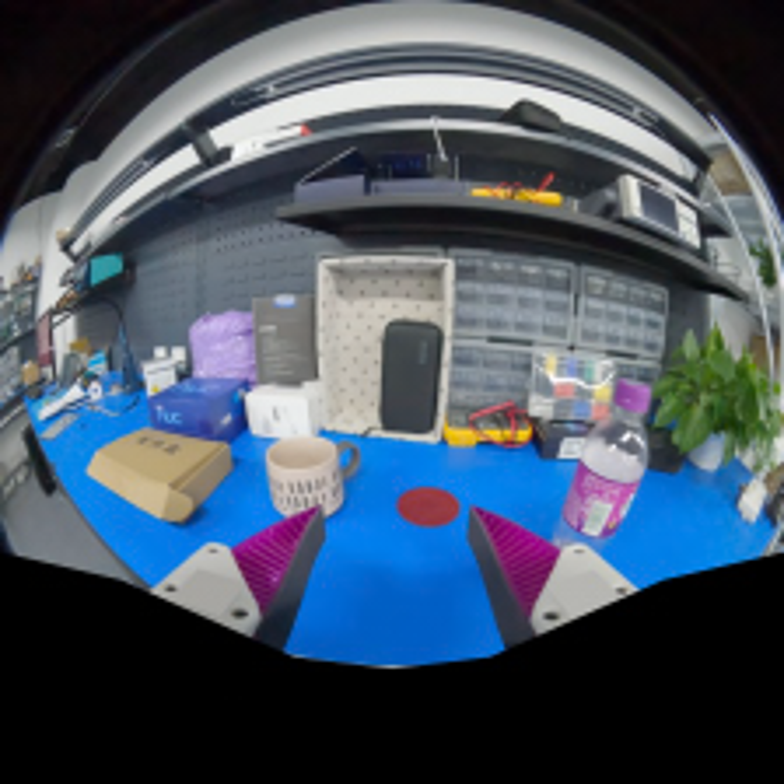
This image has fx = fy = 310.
The width across the dark panel at pixel (386,351) works out to 103 millimeters.
Of the purple container at pixel (222,348) and the tan box at pixel (159,470), the lower depth value goes to the tan box.
At full length, the dark panel at pixel (386,351) measures close to 208 millimeters.
Seen from the camera, the blue tabletop at pixel (386,596) lies at a depth of 260 millimeters.
Of the small red round coaster at pixel (428,505) and the beige mug at pixel (309,474), the more distant from the viewpoint is the small red round coaster.
